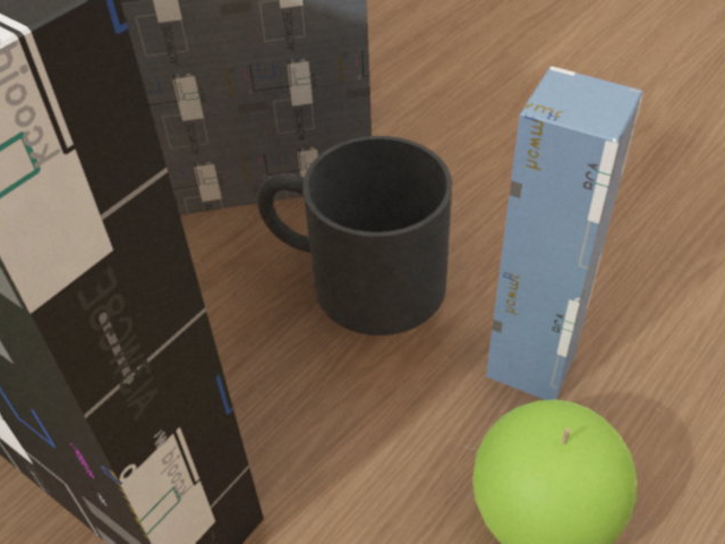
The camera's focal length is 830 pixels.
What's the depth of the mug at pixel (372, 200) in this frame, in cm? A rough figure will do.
53 cm
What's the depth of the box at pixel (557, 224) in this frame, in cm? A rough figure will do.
37 cm
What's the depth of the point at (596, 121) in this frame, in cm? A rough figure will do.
33 cm
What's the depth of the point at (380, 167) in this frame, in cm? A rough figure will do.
51 cm
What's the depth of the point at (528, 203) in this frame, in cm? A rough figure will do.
37 cm
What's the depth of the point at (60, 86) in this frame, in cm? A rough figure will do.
21 cm
